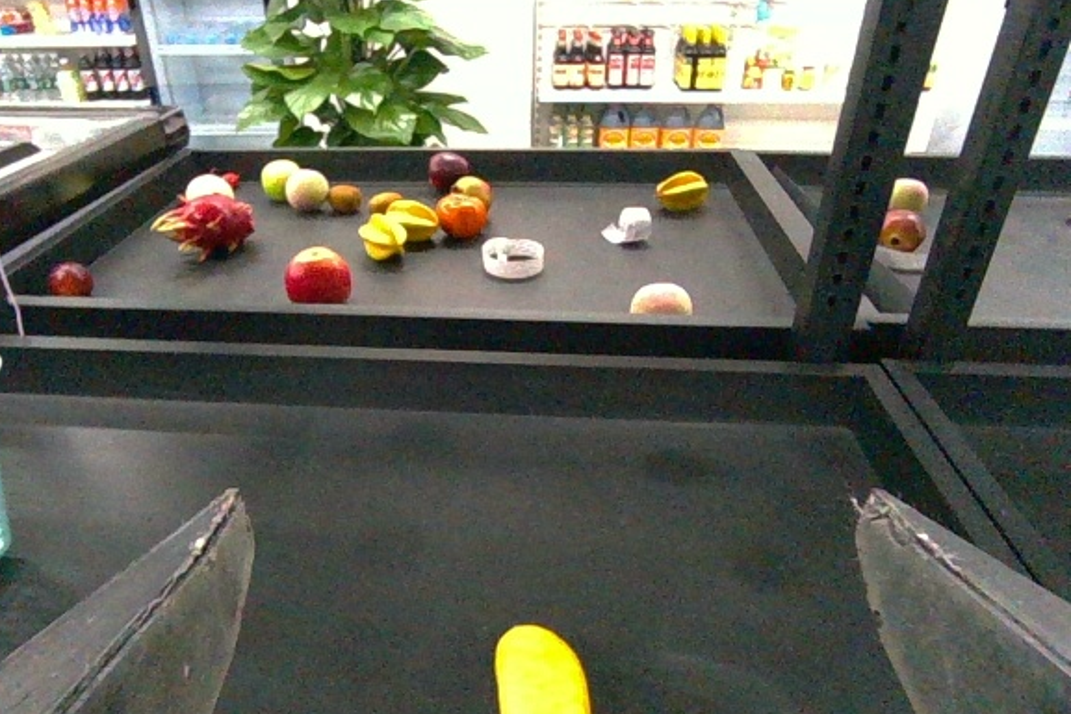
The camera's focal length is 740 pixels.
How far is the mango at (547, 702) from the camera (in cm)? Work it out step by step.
Real size ≈ 6.3 cm
Edge pixels: (498, 711), (589, 696)
Size in the image = √((589 − 498)² + (711 − 696)²) = 92 px
Depth = focal length × real size ÷ size in the image = 740 × 6.3 ÷ 92 = 50.7 cm
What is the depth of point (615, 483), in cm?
74.3
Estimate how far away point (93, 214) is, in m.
1.280
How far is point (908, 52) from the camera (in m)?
0.650
